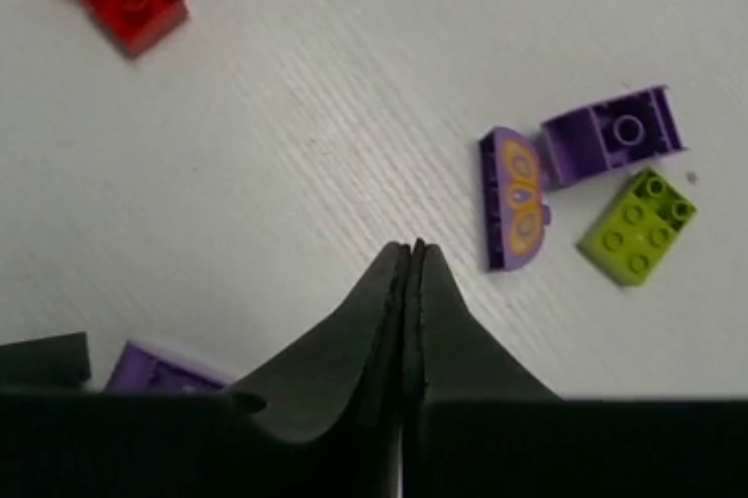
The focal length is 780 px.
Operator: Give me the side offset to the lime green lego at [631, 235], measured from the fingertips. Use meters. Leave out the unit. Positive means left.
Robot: -0.092
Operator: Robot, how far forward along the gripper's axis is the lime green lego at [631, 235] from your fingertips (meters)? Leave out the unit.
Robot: 0.125
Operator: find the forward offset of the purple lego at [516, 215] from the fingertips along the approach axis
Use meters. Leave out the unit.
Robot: 0.119
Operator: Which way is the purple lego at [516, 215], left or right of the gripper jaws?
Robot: right
